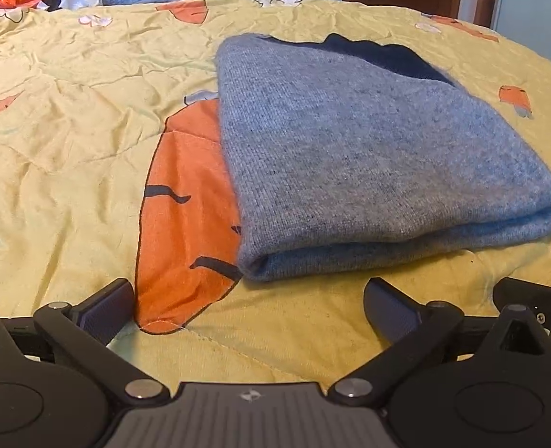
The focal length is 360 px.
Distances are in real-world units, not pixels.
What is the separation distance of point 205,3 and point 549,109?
587 mm

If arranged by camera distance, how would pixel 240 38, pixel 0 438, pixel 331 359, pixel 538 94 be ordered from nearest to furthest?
pixel 0 438 < pixel 331 359 < pixel 240 38 < pixel 538 94

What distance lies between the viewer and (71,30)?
0.429m

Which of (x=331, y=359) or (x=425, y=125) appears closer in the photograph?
(x=331, y=359)

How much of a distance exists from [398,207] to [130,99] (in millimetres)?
233

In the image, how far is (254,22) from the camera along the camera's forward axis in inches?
18.89

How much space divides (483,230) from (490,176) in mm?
41

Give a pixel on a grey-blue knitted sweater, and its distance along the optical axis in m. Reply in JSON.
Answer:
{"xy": [374, 157], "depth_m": 0.183}

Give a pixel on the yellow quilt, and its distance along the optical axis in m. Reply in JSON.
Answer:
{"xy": [15, 176], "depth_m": 0.189}

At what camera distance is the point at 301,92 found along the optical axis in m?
0.207

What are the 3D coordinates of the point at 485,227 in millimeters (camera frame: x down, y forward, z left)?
(4, 167, -112)

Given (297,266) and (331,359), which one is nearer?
(331,359)

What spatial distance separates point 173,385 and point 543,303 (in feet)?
0.526

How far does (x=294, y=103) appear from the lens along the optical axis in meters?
0.199

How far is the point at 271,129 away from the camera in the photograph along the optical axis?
0.189m

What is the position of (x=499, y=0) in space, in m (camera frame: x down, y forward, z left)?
(-0.871, 1.018, -0.934)

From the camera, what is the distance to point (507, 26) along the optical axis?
3.404 ft

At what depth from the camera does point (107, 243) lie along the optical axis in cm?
16.3

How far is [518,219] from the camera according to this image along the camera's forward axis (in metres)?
0.170
